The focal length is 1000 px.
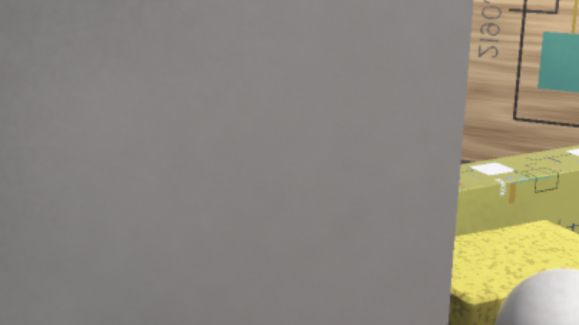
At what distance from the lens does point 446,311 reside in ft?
0.883

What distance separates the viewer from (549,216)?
2.004 ft

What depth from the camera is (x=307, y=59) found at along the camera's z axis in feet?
0.811

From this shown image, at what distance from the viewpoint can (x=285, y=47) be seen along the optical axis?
24.6 cm

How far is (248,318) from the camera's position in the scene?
26.7 centimetres

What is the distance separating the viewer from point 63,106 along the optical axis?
0.247m

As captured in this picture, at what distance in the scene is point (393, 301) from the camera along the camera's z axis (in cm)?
26.8

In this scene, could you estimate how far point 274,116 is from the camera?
251 millimetres
